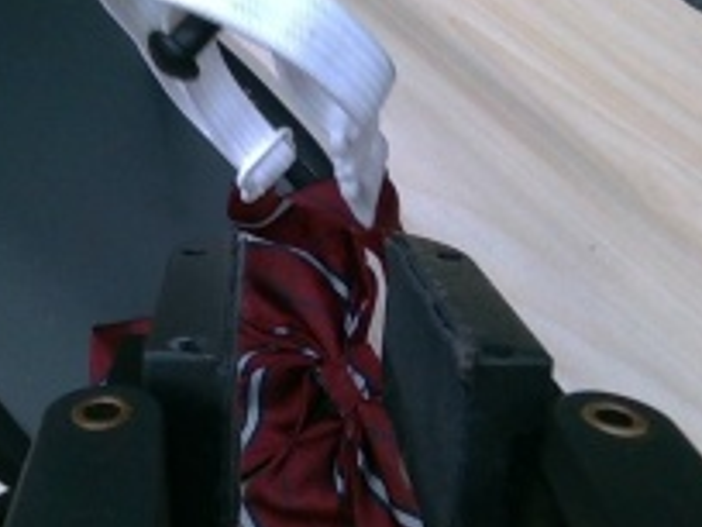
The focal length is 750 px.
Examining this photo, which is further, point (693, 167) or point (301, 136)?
point (693, 167)

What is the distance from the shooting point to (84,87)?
0.28m

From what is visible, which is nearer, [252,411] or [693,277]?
[252,411]

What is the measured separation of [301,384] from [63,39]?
0.17 metres

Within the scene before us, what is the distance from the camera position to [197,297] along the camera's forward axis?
8.3 cm

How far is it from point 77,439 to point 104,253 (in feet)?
0.71

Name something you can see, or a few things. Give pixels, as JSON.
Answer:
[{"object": "dark red striped bow tie", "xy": [311, 394]}]

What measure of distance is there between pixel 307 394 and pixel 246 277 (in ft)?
0.14

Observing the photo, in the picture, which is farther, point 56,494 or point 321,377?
point 321,377

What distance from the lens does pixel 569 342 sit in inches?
10.67

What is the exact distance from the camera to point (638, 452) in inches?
2.69

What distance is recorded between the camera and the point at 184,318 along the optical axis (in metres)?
0.08

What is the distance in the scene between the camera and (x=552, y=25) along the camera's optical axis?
0.30 metres

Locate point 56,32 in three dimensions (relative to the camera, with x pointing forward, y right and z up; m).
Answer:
(0.290, -0.121, 0.095)

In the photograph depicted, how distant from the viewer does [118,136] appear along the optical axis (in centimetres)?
28.0

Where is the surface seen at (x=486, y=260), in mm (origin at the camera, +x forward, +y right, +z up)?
(278, 47, 1)

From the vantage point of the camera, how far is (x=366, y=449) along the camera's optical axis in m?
0.21

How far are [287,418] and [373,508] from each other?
3.7cm
